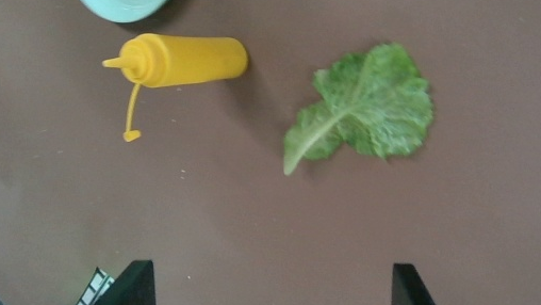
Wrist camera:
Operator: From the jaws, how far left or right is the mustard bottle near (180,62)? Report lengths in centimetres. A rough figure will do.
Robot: left by 10 centimetres
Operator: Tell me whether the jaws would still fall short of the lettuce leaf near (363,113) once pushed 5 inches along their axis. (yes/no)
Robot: yes
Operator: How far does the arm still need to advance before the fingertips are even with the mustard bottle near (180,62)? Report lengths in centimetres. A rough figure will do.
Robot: 23 centimetres
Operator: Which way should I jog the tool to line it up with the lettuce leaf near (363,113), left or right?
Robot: right
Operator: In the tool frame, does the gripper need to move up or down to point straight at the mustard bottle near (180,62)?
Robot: up
